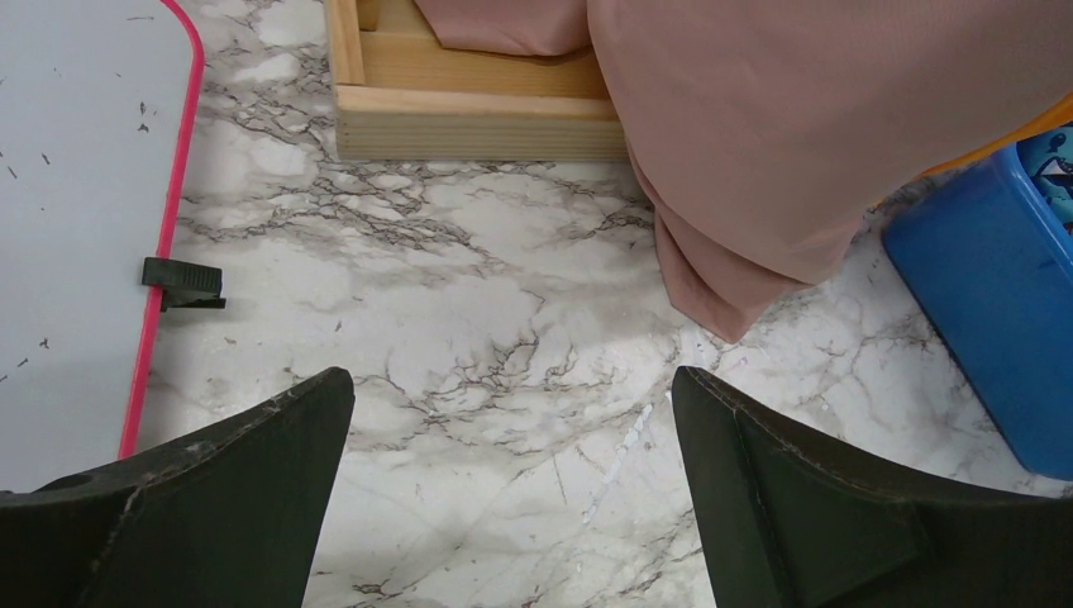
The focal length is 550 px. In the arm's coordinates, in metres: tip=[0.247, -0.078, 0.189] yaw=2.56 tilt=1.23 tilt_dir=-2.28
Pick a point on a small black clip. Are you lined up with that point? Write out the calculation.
Small black clip: at (191, 281)
Going straight down, the gripper lands at: (423, 446)
Gap right in the picture ≈ -0.117 m
Gap up in the picture ≈ 0.067 m
Picture right, in the arm's axes = (cos(yaw), sin(yaw)) = (cos(2.56), sin(2.56)) = (-0.836, 0.549)
Picture up, in the arm's axes = (-sin(yaw), cos(yaw)) = (-0.549, -0.836)
Move = gap right × picture right + gap up × picture up = -0.117 × (-0.836, 0.549) + 0.067 × (-0.549, -0.836) = (0.061, -0.120) m
Goal = tip + move = (0.247, -0.078) + (0.061, -0.120) = (0.308, -0.198) m
Distance to move = √(0.061² + (-0.120)²) = 0.135 m
Lined up (within 0.02 m)? 0.135 ≥ 0.02, so no
